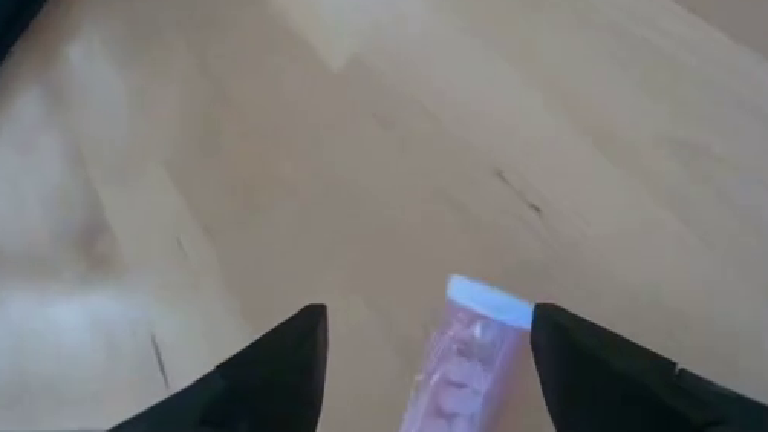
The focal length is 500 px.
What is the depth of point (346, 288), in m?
0.186
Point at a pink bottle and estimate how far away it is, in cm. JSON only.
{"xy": [459, 386], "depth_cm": 15.8}
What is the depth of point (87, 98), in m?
0.299
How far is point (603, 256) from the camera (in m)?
0.146
